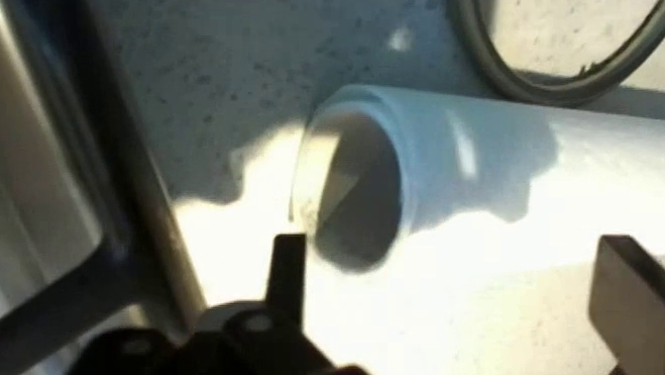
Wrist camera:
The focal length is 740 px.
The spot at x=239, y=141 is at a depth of 19.4 cm.
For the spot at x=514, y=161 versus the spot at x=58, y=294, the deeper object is the spot at x=514, y=161.
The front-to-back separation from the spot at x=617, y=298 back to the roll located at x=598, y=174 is 6.1 cm.
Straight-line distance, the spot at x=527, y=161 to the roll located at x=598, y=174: 3.1 cm.
